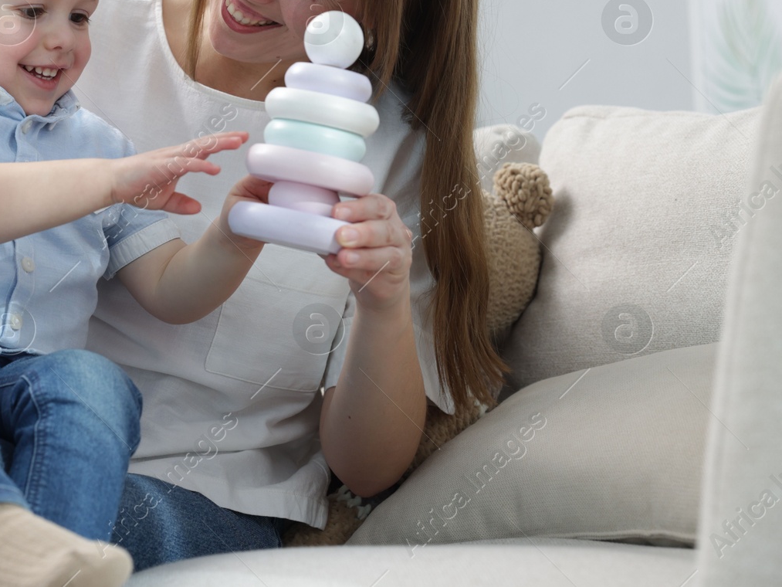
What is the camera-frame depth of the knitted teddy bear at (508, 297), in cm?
293.5
